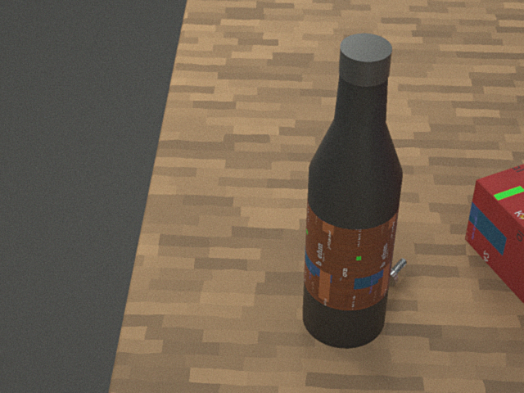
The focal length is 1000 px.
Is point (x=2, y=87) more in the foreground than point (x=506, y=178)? No
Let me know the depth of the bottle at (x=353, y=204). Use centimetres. 61.6
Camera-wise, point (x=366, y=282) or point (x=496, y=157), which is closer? point (x=366, y=282)
